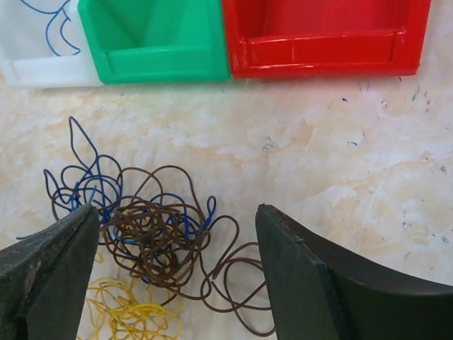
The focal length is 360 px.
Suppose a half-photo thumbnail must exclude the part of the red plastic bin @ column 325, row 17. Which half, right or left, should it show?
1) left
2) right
1) left
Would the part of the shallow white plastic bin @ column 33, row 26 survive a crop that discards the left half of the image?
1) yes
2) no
2) no
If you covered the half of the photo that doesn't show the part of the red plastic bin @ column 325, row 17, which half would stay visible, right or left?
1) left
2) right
2) right
